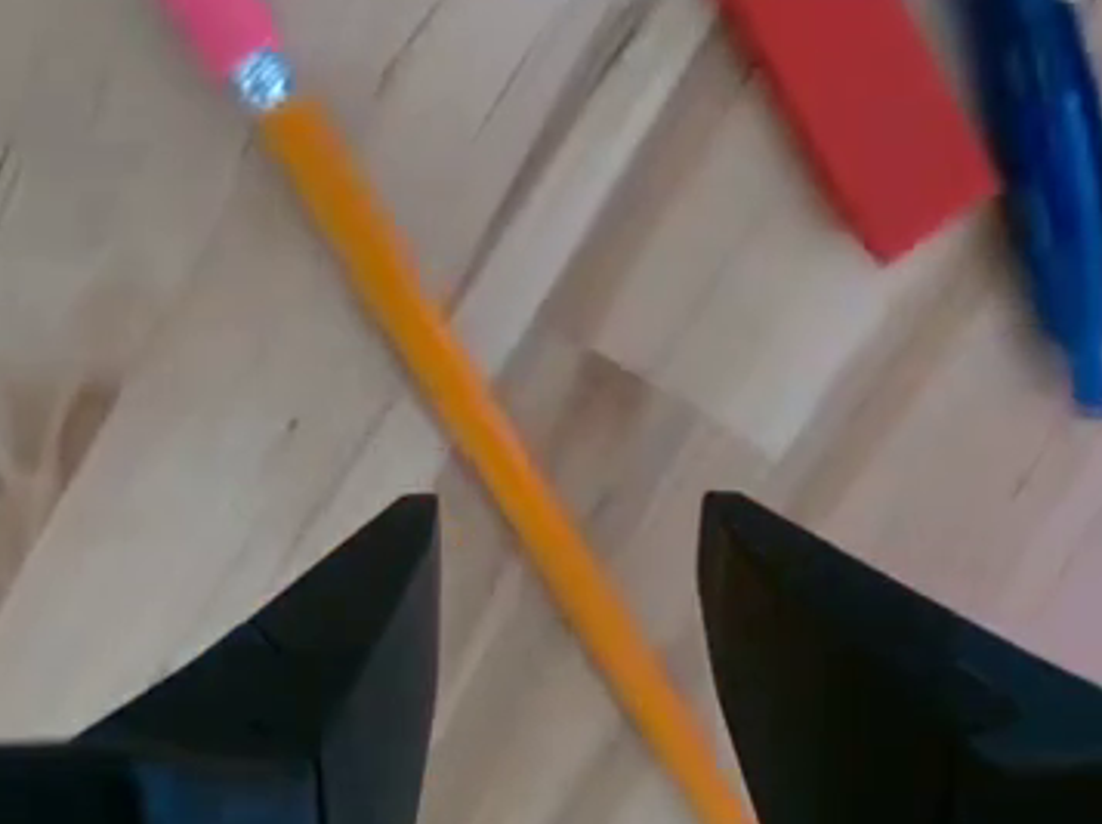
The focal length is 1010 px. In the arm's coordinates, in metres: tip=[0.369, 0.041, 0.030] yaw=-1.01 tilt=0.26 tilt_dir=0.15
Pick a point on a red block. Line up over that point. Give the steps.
Red block: pixel (856, 69)
Going straight down, the gripper lands at: (536, 462)
Gap right in the image ≈ 0.043 m
Gap up in the image ≈ 0.054 m
Image right, in the arm's axes = (cos(yaw), sin(yaw)) = (cos(-1.01), sin(-1.01)) = (0.532, -0.847)
Image up, in the arm's axes = (-sin(yaw), cos(yaw)) = (0.847, 0.532)
Move = gap right × image right + gap up × image up = 0.043 × (0.532, -0.847) + 0.054 × (0.847, 0.532) = (0.069, -0.008) m
Target = tip + move = (0.369, 0.041) + (0.069, -0.008) = (0.438, 0.033) m
Length of the move = √(0.069² + (-0.008)²) = 0.069 m
Lined up already (within 0.02 m)? 0.069 ≥ 0.02, so no
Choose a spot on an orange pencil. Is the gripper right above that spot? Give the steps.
Orange pencil: pixel (409, 328)
Going straight down, the gripper lands at: (536, 462)
Gap right in the image ≈ -0.018 m
Gap up in the image ≈ 0.020 m
Image right, in the arm's axes = (cos(yaw), sin(yaw)) = (cos(-1.01), sin(-1.01)) = (0.532, -0.847)
Image up, in the arm's axes = (-sin(yaw), cos(yaw)) = (0.847, 0.532)
Move = gap right × image right + gap up × image up = -0.018 × (0.532, -0.847) + 0.020 × (0.847, 0.532) = (0.007, 0.026) m
Target = tip + move = (0.369, 0.041) + (0.007, 0.026) = (0.376, 0.067) m
Length of the move = √(0.007² + 0.026²) = 0.027 m
Lined up (within 0.02 m)? 0.027 ≥ 0.02, so no
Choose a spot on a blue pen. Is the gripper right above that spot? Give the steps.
Blue pen: pixel (1029, 84)
Going straight down, the gripper lands at: (536, 462)
Gap right in the image ≈ 0.069 m
Gap up in the image ≈ 0.053 m
Image right, in the arm's axes = (cos(yaw), sin(yaw)) = (cos(-1.01), sin(-1.01)) = (0.532, -0.847)
Image up, in the arm's axes = (-sin(yaw), cos(yaw)) = (0.847, 0.532)
Move = gap right × image right + gap up × image up = 0.069 × (0.532, -0.847) + 0.053 × (0.847, 0.532) = (0.082, -0.030) m
Target = tip + move = (0.369, 0.041) + (0.082, -0.030) = (0.451, 0.011) m
Length of the move = √(0.082² + (-0.030)²) = 0.087 m
Lined up (within 0.02 m)? 0.087 ≥ 0.02, so no
